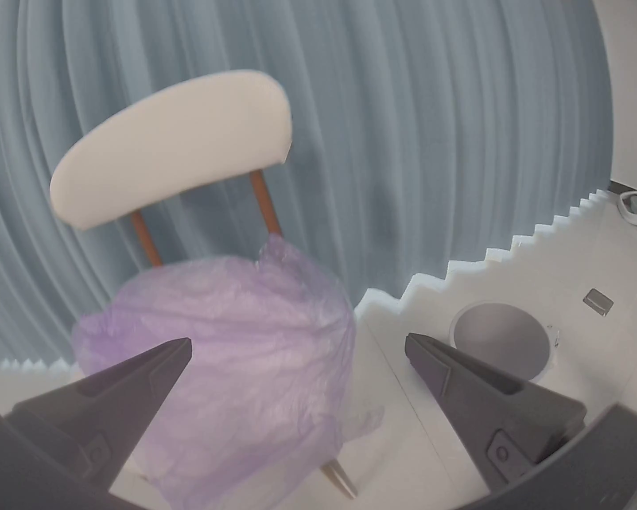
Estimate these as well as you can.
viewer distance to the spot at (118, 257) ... 53.9cm
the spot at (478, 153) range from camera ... 65.9cm
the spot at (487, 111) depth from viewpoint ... 57.3cm
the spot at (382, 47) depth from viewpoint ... 41.4cm
